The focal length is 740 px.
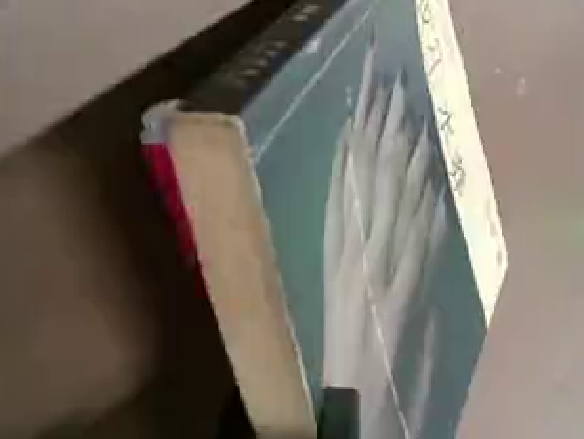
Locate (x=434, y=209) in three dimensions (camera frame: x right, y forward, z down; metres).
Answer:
(0.047, 0.244, -0.004)

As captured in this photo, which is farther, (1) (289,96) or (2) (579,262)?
(2) (579,262)

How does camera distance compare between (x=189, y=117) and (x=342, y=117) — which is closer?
(x=189, y=117)

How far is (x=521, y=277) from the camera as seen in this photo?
1.344 feet

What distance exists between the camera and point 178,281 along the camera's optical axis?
182mm

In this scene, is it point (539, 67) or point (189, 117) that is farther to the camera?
point (539, 67)

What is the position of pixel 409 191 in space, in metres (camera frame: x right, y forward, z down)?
(0.036, 0.223, -0.009)

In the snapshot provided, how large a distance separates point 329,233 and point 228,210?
0.131ft

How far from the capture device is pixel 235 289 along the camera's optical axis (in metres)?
0.136

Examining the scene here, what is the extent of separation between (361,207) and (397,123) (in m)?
0.045

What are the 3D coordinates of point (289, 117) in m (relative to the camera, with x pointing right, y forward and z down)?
(0.000, 0.147, -0.020)

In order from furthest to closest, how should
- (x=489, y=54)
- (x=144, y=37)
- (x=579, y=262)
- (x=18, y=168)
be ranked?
1. (x=579, y=262)
2. (x=489, y=54)
3. (x=144, y=37)
4. (x=18, y=168)

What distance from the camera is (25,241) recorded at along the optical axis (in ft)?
0.481

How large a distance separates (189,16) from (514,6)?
0.287m

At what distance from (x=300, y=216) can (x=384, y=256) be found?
5.6 centimetres

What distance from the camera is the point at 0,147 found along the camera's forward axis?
14.2 centimetres

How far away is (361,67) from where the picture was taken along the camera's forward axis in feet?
0.629

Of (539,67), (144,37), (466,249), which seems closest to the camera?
(144,37)

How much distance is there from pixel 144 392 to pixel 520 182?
297 millimetres

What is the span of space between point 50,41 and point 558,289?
1.301ft

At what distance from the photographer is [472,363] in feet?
0.908

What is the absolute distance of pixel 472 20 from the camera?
0.359 m

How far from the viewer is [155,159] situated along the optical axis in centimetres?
13.3
